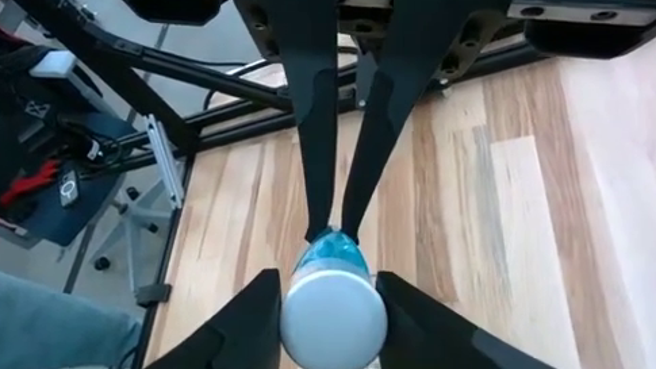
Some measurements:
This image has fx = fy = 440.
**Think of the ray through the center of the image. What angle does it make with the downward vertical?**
41 degrees

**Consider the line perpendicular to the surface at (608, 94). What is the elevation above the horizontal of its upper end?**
90 degrees

